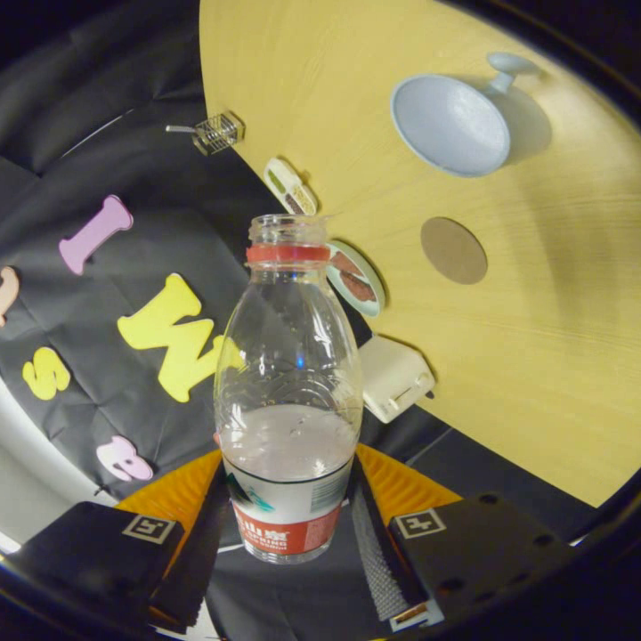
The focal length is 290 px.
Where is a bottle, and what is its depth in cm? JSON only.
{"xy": [289, 377], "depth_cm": 9.6}
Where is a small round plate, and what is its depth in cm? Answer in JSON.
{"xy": [365, 281], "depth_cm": 52.8}
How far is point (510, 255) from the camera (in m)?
0.218
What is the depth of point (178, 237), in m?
0.783
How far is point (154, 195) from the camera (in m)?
0.761
